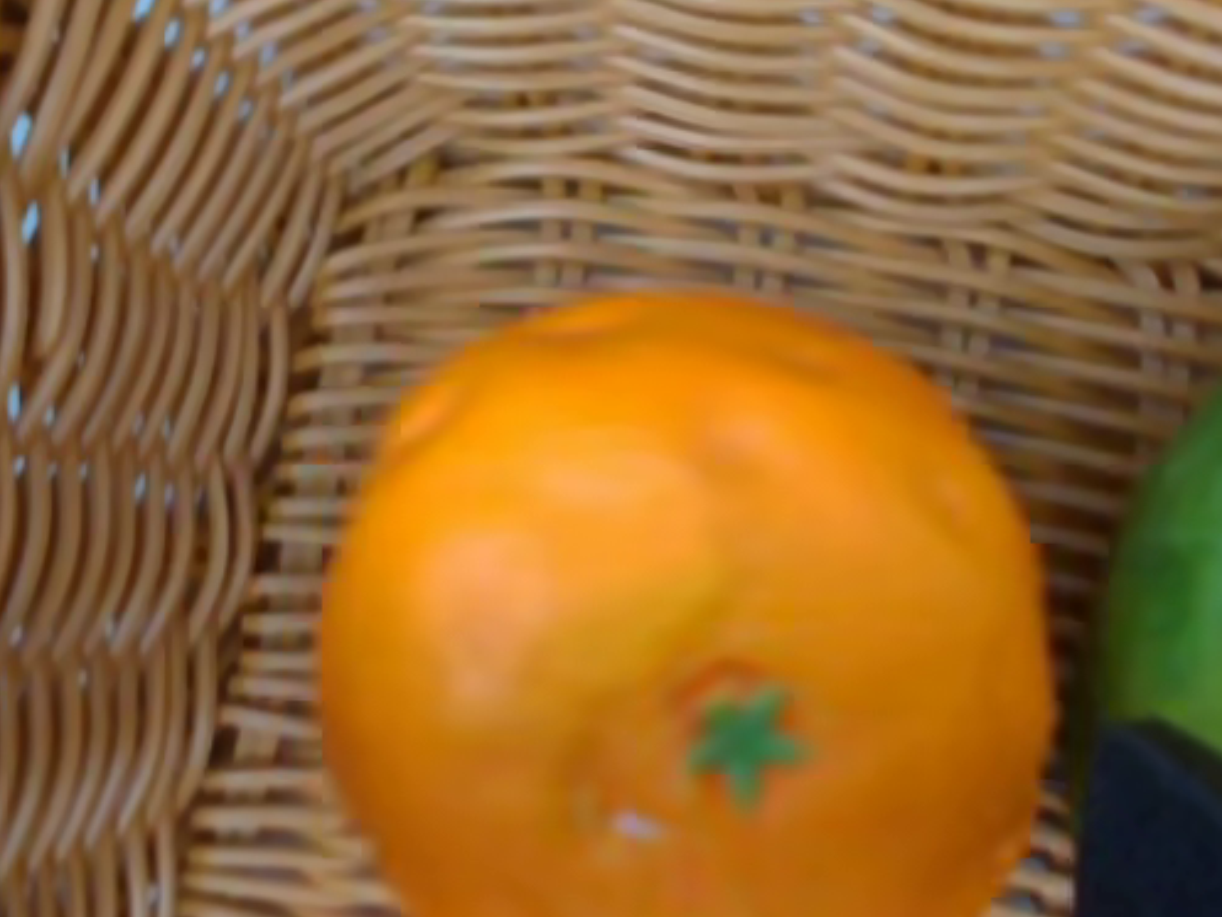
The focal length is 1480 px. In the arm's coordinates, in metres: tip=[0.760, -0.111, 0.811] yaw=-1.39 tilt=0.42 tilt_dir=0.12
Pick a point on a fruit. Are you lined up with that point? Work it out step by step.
Fruit: pixel (1181, 640)
Going straight down, the gripper lands at: (521, 779)
Error right in the image ≈ 0.066 m
Error up in the image ≈ 0.011 m
Image right, in the arm's axes = (cos(yaw), sin(yaw)) = (cos(-1.39), sin(-1.39)) = (0.180, -0.984)
Image up, in the arm's axes = (-sin(yaw), cos(yaw)) = (0.984, 0.180)
Move = error right × image right + error up × image up = 0.066 × (0.180, -0.984) + 0.011 × (0.984, 0.180) = (0.023, -0.063) m
New position = tip + move = (0.760, -0.111) + (0.023, -0.063) = (0.783, -0.174) m
Distance to move = √(0.023² + (-0.063)²) = 0.067 m
Lined up (within 0.02 m)? 0.067 ≥ 0.02, so no
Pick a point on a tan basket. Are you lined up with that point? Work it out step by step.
Tan basket: pixel (220, 124)
Going straight down, the gripper lands at: (521, 779)
Error right in the image ≈ -0.032 m
Error up in the image ≈ 0.069 m
Image right, in the arm's axes = (cos(yaw), sin(yaw)) = (cos(-1.39), sin(-1.39)) = (0.180, -0.984)
Image up, in the arm's axes = (-sin(yaw), cos(yaw)) = (0.984, 0.180)
Move = error right × image right + error up × image up = -0.032 × (0.180, -0.984) + 0.069 × (0.984, 0.180) = (0.062, 0.044) m
New position = tip + move = (0.760, -0.111) + (0.062, 0.044) = (0.822, -0.067) m
Distance to move = √(0.062² + 0.044²) = 0.076 m
Lined up (within 0.02 m)? 0.076 ≥ 0.02, so no
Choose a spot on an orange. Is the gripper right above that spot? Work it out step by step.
Orange: pixel (689, 701)
Going straight down, the gripper lands at: (521, 779)
Error right in the image ≈ 0.015 m
Error up in the image ≈ 0.007 m
Image right, in the arm's axes = (cos(yaw), sin(yaw)) = (cos(-1.39), sin(-1.39)) = (0.180, -0.984)
Image up, in the arm's axes = (-sin(yaw), cos(yaw)) = (0.984, 0.180)
Move = error right × image right + error up × image up = 0.015 × (0.180, -0.984) + 0.007 × (0.984, 0.180) = (0.010, -0.013) m
New position = tip + move = (0.760, -0.111) + (0.010, -0.013) = (0.770, -0.124) m
Distance to move = √(0.010² + (-0.013)²) = 0.016 m
Lined up (within 0.02 m)? 0.016 < 0.02, so yes
